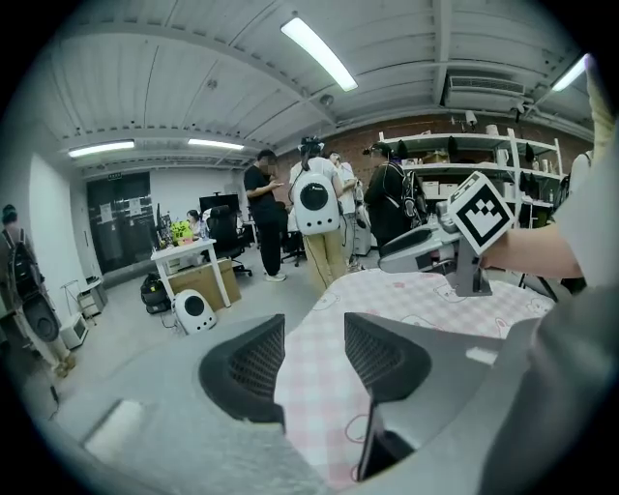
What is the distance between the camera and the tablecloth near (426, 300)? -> Looks like 0.28 metres.
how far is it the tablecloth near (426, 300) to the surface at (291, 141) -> About 4.06 metres apart.
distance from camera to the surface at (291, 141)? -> It's 3.21 metres away.
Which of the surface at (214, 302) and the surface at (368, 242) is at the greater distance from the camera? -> The surface at (368, 242), it's more distant.
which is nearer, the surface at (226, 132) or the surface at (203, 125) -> The surface at (203, 125), it seems.
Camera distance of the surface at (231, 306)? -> It's 1.43 metres away.
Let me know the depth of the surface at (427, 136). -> The surface at (427, 136) sits about 1.37 metres away.
